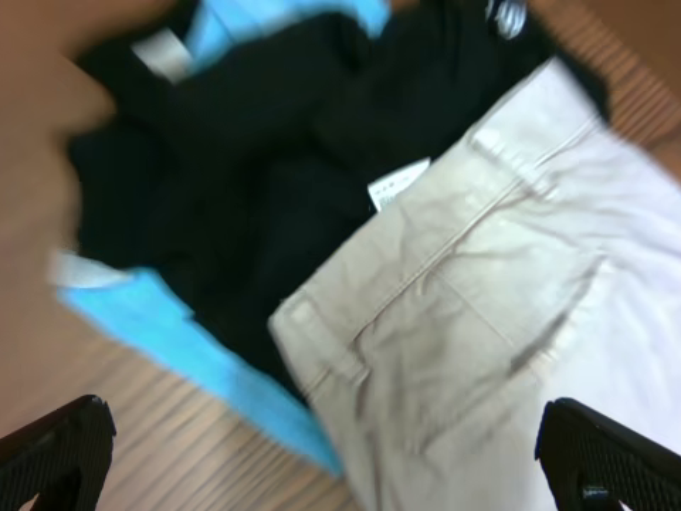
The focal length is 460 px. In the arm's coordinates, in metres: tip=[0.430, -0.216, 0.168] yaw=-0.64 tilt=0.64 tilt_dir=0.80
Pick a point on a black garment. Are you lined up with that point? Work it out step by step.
Black garment: pixel (236, 158)
Spot straight below the gripper: (299, 380)
Error right in the image ≈ -0.034 m
Error up in the image ≈ 0.107 m
Image right, in the arm's axes = (cos(yaw), sin(yaw)) = (cos(-0.64), sin(-0.64)) = (0.802, -0.597)
Image up, in the arm's axes = (-sin(yaw), cos(yaw)) = (0.597, 0.802)
Move = error right × image right + error up × image up = -0.034 × (0.802, -0.597) + 0.107 × (0.597, 0.802) = (0.037, 0.106) m
Goal = tip + move = (0.430, -0.216) + (0.037, 0.106) = (0.467, -0.110) m
Length of the move = √(0.037² + 0.106²) = 0.112 m
Lined up (within 0.02 m)? 0.112 ≥ 0.02, so no
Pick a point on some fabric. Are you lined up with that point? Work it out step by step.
Fabric: pixel (545, 281)
Spot straight below the gripper: (299, 380)
Error right in the image ≈ 0.123 m
Error up in the image ≈ 0.048 m
Image right, in the arm's axes = (cos(yaw), sin(yaw)) = (cos(-0.64), sin(-0.64)) = (0.802, -0.597)
Image up, in the arm's axes = (-sin(yaw), cos(yaw)) = (0.597, 0.802)
Move = error right × image right + error up × image up = 0.123 × (0.802, -0.597) + 0.048 × (0.597, 0.802) = (0.127, -0.035) m
Goal = tip + move = (0.430, -0.216) + (0.127, -0.035) = (0.557, -0.251) m
Length of the move = √(0.127² + (-0.035)²) = 0.132 m
Lined up (within 0.02 m)? 0.132 ≥ 0.02, so no
